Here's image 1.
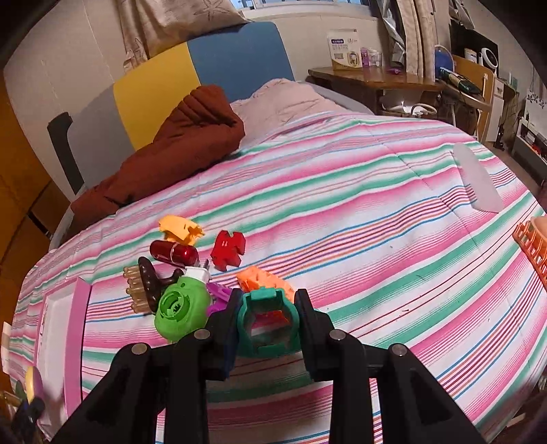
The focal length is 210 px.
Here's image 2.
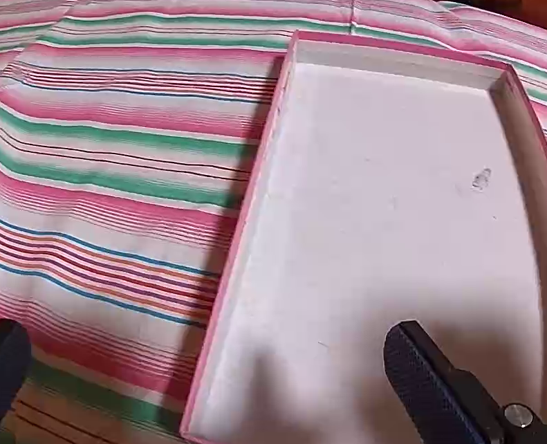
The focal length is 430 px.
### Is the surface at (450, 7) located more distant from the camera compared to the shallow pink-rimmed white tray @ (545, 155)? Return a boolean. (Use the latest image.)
true

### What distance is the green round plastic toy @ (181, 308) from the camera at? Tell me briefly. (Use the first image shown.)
156 mm.

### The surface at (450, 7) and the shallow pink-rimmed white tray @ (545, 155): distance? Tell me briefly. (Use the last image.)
Just about 275 mm.

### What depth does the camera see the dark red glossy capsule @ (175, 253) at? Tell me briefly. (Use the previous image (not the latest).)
Close to 224 mm.

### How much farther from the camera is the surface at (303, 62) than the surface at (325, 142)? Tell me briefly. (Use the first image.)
Approximately 489 mm.

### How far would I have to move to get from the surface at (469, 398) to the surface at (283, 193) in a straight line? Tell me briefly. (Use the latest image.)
181 mm

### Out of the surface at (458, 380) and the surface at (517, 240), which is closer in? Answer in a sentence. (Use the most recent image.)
It's the surface at (458, 380).

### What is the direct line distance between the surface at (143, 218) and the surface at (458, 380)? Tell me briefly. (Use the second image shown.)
Roughly 203 mm.

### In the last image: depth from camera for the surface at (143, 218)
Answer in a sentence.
The surface at (143, 218) sits about 245 mm away.

